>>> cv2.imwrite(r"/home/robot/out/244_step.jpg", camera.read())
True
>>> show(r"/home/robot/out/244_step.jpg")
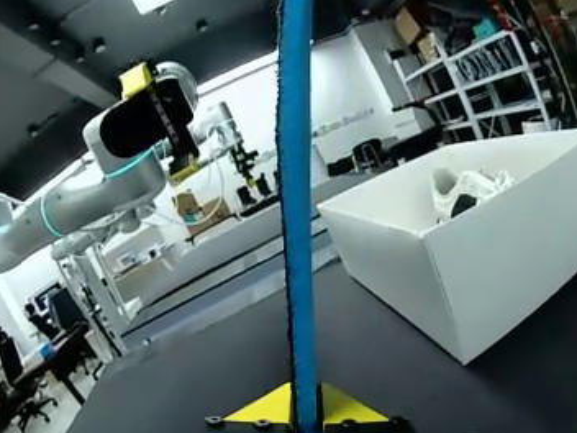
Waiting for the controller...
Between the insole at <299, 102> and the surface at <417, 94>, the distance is 5.20 meters.
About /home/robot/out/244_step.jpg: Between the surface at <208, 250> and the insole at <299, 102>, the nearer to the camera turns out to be the insole at <299, 102>.
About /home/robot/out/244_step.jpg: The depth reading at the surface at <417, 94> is 4.59 meters.
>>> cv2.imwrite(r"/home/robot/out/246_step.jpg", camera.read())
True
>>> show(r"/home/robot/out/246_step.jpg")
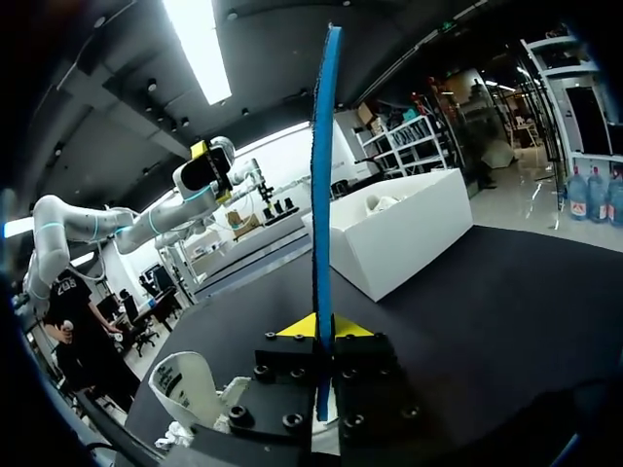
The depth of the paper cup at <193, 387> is 0.10 meters.
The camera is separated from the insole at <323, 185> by 0.08 meters.
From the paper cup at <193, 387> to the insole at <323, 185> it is 0.17 meters.
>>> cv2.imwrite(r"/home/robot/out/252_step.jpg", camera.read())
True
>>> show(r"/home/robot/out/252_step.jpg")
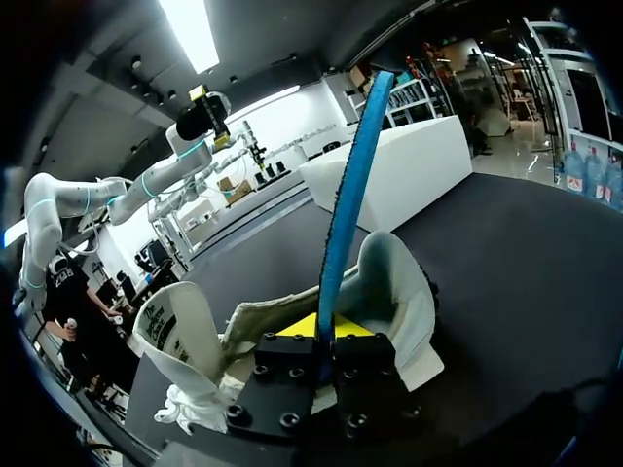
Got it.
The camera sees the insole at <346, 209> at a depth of 0.08 meters.
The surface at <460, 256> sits 0.22 meters from the camera.
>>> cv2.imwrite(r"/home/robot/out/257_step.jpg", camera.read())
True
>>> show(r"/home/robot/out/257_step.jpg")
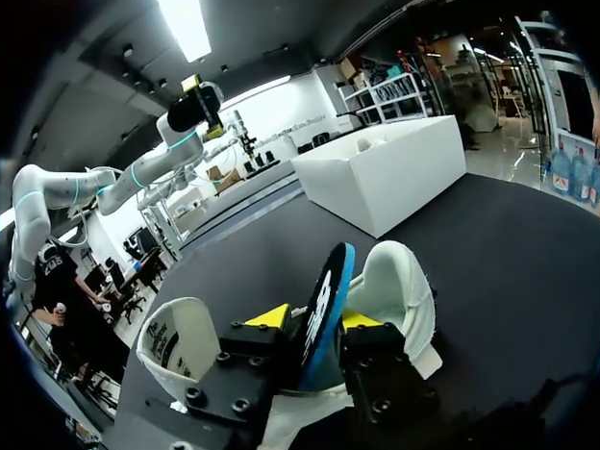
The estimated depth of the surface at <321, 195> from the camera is 0.49 meters.
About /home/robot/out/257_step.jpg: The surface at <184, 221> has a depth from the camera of 4.10 meters.
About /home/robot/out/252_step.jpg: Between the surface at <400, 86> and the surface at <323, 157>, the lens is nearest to the surface at <323, 157>.
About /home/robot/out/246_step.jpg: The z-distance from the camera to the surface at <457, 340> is 0.18 meters.
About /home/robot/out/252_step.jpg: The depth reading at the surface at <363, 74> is 3.29 meters.
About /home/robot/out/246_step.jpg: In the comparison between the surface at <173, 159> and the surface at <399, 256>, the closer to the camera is the surface at <399, 256>.
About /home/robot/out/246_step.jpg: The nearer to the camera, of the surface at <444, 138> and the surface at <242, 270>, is the surface at <242, 270>.
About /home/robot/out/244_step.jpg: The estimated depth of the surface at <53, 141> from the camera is 4.27 meters.
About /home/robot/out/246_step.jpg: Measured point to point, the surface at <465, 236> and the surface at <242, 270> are 1.05 meters apart.
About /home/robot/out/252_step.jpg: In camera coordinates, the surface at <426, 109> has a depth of 2.90 meters.
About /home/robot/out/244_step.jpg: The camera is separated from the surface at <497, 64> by 2.67 meters.
